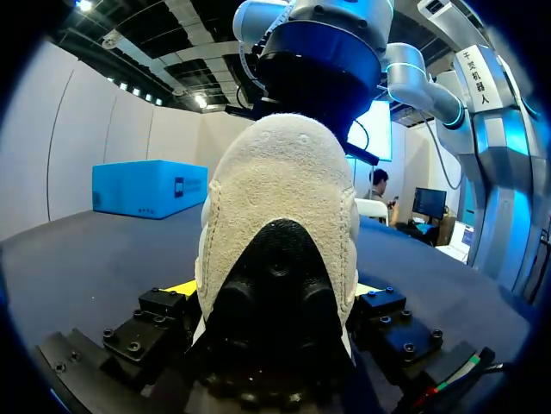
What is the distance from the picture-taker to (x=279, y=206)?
70 mm

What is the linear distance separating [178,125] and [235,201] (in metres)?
2.87

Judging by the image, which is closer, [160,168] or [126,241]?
[126,241]

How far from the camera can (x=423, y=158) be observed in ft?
6.68

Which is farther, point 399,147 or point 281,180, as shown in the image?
point 399,147

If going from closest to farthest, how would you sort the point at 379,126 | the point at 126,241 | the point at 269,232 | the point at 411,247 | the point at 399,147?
1. the point at 269,232
2. the point at 126,241
3. the point at 411,247
4. the point at 379,126
5. the point at 399,147

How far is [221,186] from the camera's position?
7.3cm

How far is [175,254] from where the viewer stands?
215mm

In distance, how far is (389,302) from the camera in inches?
2.48

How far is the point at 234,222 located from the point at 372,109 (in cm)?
201.3

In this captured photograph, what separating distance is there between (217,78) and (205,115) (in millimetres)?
2665

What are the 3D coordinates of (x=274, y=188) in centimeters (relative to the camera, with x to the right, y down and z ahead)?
(0.0, -0.9, 7.1)

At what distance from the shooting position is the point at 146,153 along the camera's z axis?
1992mm

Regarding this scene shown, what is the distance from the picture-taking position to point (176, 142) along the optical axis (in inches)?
89.31

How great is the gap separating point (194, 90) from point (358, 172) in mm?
5367

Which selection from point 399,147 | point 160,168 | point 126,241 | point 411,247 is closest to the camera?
point 126,241

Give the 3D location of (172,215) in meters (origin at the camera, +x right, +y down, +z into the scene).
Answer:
(-0.271, 0.011, 0.435)

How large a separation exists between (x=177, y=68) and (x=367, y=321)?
5.77 meters

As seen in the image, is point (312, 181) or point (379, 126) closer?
point (312, 181)

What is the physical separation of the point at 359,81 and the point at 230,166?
0.07 meters

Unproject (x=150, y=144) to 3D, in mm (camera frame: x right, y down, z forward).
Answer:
(-1716, -926, 1978)

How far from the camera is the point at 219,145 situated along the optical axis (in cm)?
251.1

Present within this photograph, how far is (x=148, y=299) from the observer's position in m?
0.06
